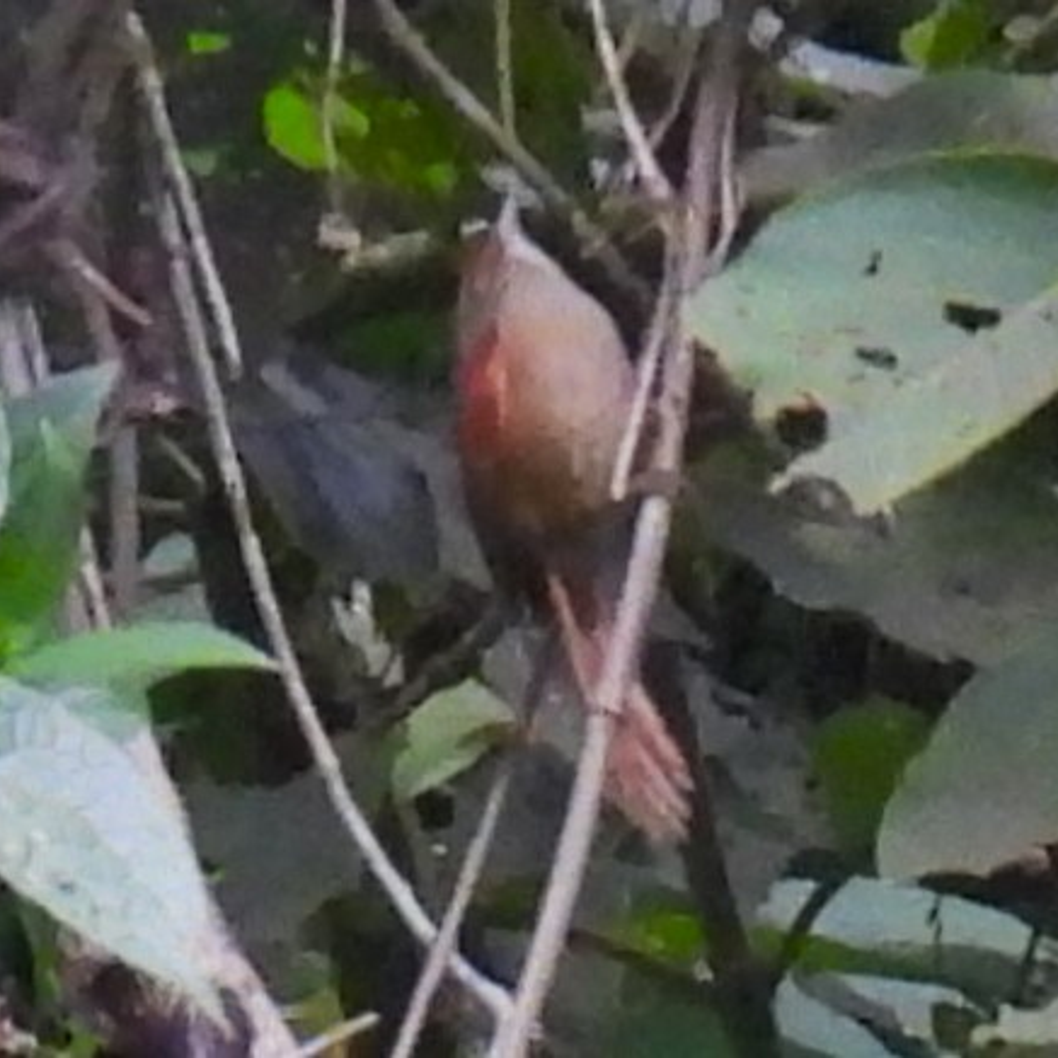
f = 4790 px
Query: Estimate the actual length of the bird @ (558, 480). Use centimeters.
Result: 15.9 cm
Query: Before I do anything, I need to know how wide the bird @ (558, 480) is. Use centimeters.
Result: 3.7 cm
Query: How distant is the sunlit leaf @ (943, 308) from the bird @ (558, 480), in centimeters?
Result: 10.7 cm
